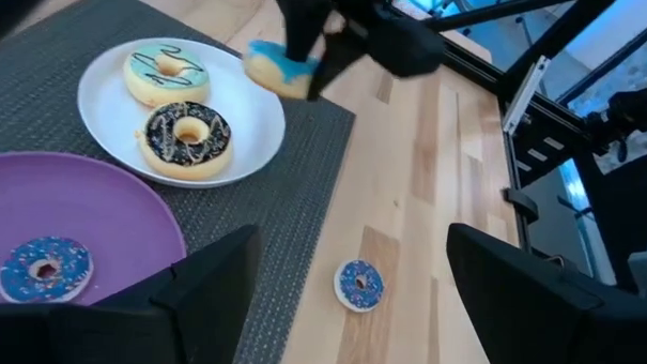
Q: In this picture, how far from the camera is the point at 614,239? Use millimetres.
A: about 2049 mm
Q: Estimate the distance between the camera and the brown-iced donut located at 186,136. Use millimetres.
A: about 327 mm
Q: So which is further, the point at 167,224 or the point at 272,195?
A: the point at 272,195
